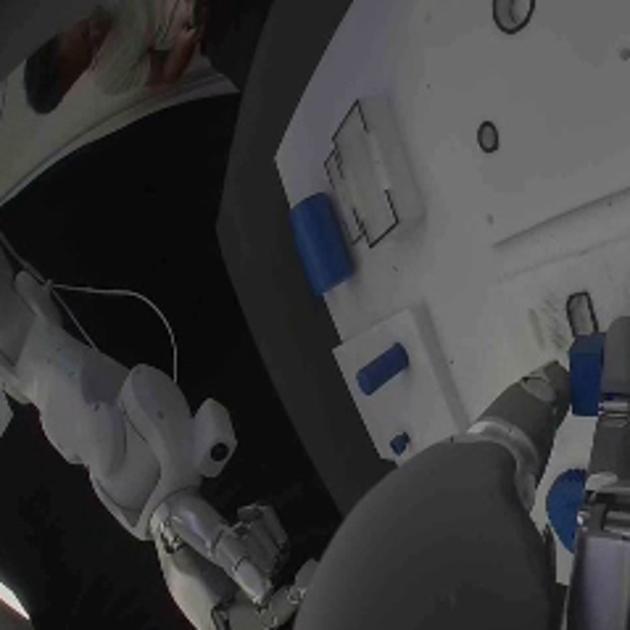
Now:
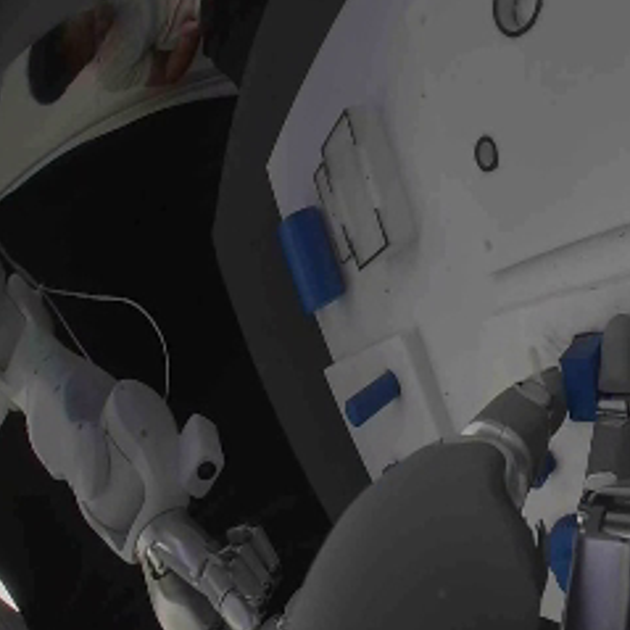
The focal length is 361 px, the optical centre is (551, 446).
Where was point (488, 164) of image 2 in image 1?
[490, 146]
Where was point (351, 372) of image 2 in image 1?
[360, 348]
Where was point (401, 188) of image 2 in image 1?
[409, 171]
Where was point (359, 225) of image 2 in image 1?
[370, 206]
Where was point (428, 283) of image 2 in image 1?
[434, 258]
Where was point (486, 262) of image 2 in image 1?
[488, 234]
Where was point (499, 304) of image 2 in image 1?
[500, 273]
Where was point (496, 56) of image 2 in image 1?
[495, 50]
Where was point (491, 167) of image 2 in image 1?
[492, 148]
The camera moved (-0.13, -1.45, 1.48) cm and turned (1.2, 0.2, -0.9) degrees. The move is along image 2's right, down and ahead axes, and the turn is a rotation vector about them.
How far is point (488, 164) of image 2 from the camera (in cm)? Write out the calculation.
Match in image 1: (490, 146)
Lens distortion: too large to triangulate
Estimated depth ≈ 12.4 cm
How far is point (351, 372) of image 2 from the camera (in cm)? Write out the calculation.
Match in image 1: (360, 348)
Lens distortion: too large to triangulate
Estimated depth ≈ 24.0 cm
